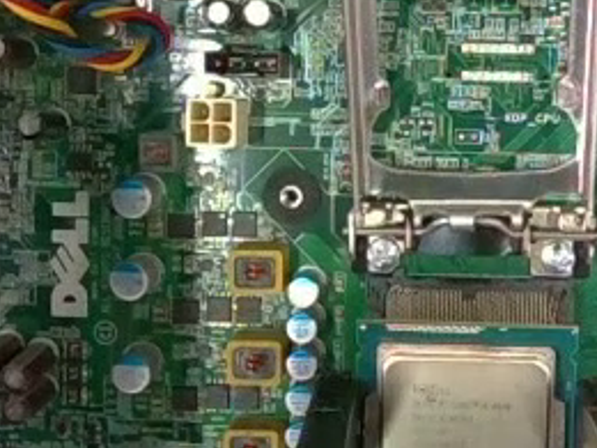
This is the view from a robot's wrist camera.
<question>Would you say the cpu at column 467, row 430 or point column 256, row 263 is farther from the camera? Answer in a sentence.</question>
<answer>In this photo, of the cpu at column 467, row 430 and point column 256, row 263, the more distant one is point column 256, row 263.</answer>
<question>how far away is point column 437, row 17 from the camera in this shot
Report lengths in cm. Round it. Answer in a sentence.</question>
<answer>Point column 437, row 17 has a depth from the camera of 18 centimetres.</answer>
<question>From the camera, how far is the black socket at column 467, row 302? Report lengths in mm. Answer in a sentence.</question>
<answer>In this image, the depth of the black socket at column 467, row 302 is roughly 182 millimetres.</answer>
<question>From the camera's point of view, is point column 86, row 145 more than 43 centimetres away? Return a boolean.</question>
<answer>False</answer>
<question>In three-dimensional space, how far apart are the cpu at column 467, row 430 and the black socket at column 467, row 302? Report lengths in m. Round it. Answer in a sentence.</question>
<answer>From the cpu at column 467, row 430 to the black socket at column 467, row 302 it is 0.03 metres.</answer>
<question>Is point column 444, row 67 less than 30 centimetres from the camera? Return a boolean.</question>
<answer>True</answer>
